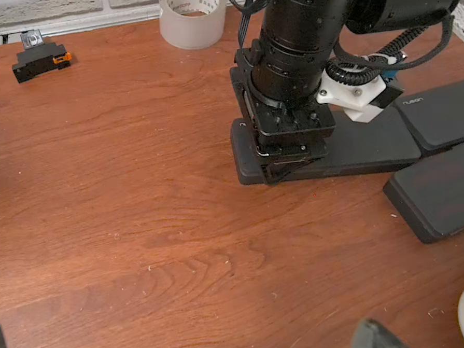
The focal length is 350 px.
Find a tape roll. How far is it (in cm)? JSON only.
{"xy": [191, 31], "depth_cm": 48.3}
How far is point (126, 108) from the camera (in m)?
0.44
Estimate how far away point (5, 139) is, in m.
0.41
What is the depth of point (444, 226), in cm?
33.3
